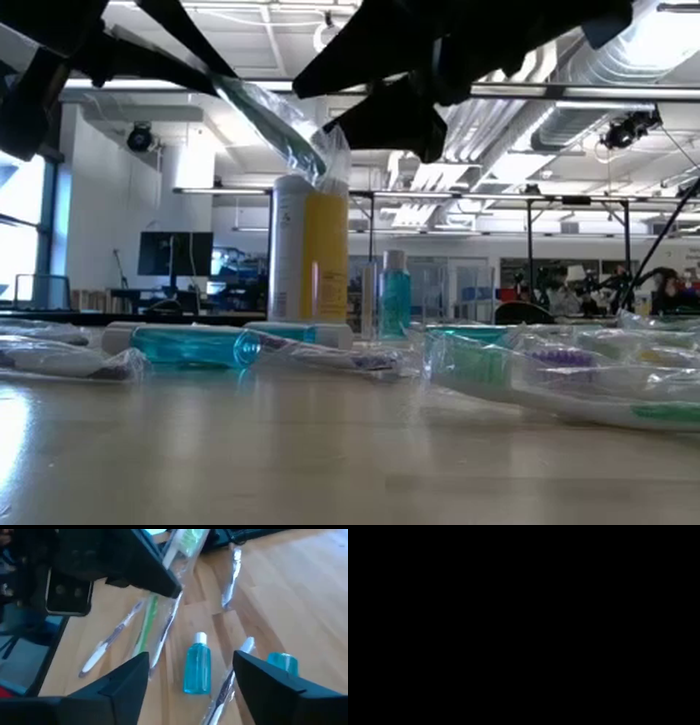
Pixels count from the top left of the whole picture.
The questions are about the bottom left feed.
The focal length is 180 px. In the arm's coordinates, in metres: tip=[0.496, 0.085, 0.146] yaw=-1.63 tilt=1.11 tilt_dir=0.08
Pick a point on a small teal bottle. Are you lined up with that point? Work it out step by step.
Small teal bottle: pixel (198, 667)
Spot straight below the gripper: (217, 717)
Error right in the picture: about -0.016 m
Error up in the picture: about 0.062 m
Picture right, in the arm's axes = (cos(yaw), sin(yaw)) = (cos(-1.63), sin(-1.63)) = (-0.059, -0.998)
Picture up, in the arm's axes = (-sin(yaw), cos(yaw)) = (0.998, -0.059)
Move = error right * picture right + error up * picture up = -0.016 * (-0.059, -0.998) + 0.062 * (0.998, -0.059) = (0.063, 0.012) m
New position = tip + move = (0.496, 0.085) + (0.063, 0.012) = (0.559, 0.097) m
Length of the move = sqrt(0.063^2 + 0.012^2) = 0.064 m
Lined up (within 0.02 m)? 0.064 >= 0.02, so no
